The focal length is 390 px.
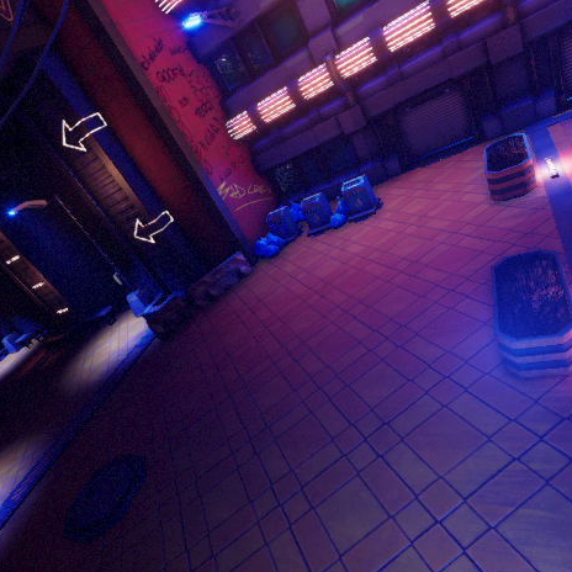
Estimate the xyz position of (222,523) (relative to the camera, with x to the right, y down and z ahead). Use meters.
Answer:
(-1.09, 4.08, 6.38)

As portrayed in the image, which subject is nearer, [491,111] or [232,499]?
[232,499]

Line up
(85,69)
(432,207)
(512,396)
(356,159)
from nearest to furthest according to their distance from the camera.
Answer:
(512,396) < (432,207) < (85,69) < (356,159)

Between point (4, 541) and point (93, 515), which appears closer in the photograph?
point (93, 515)

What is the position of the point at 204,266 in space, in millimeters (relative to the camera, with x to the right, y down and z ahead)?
(-3465, -735, 16690)

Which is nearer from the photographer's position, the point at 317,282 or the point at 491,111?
the point at 317,282

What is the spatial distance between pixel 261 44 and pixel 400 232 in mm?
9243

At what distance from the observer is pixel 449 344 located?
288 inches

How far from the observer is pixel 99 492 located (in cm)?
853

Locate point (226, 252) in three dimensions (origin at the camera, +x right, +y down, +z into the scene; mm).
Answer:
(-2431, -1299, 16095)

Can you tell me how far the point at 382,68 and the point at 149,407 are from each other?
13.6 metres

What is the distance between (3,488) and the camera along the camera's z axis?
11.0 metres

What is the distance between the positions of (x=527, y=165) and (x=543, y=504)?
8192mm

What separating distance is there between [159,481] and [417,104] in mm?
14651

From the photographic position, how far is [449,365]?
6903 mm

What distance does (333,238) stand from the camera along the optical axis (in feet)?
46.2

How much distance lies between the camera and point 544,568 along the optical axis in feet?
13.1

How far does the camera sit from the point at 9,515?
9.58 m

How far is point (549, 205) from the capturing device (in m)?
9.44

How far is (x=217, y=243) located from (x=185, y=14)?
839cm

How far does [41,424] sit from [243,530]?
10895mm

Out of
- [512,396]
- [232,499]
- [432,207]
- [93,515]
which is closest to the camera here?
[512,396]

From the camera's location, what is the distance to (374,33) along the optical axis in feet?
43.3
